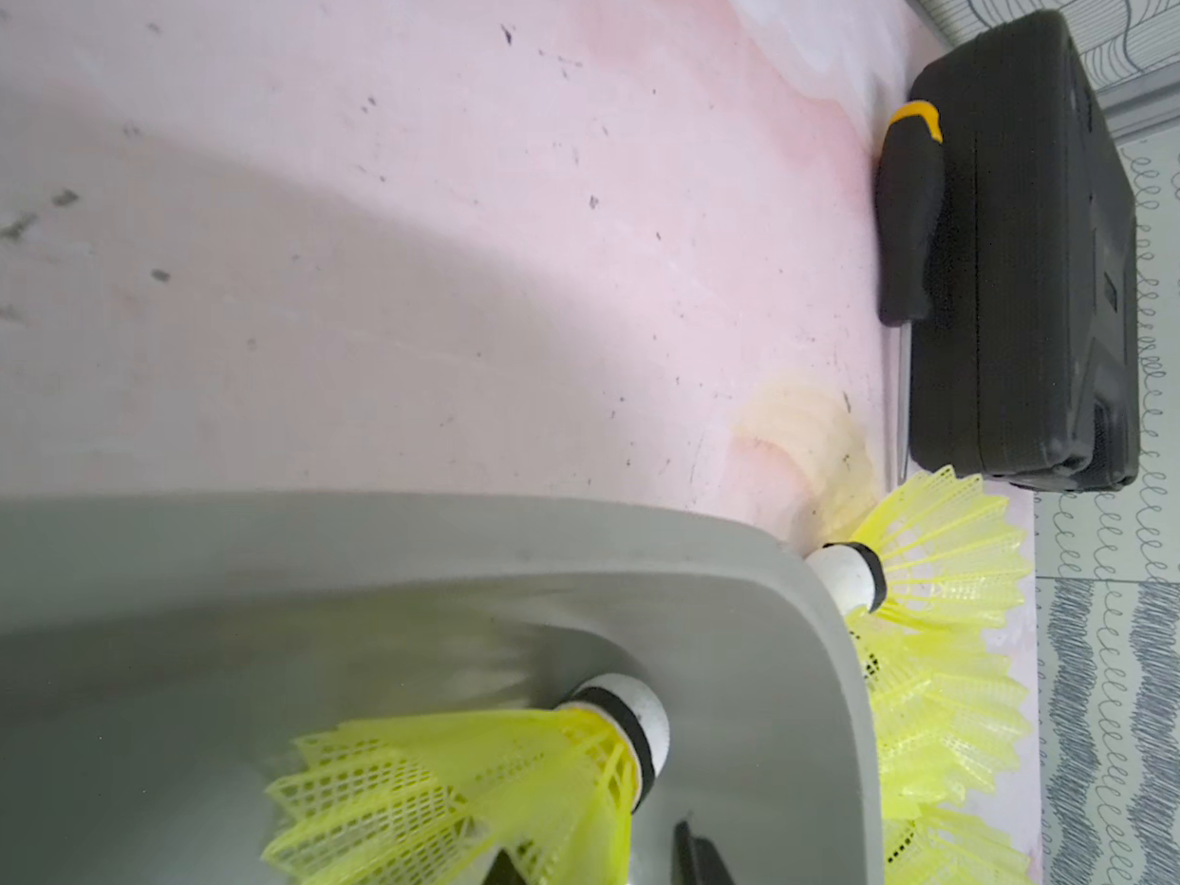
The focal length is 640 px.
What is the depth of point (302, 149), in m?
0.11
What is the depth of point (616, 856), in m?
0.10
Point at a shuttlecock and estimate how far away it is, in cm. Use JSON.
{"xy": [927, 564], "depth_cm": 23.1}
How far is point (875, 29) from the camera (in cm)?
29.0
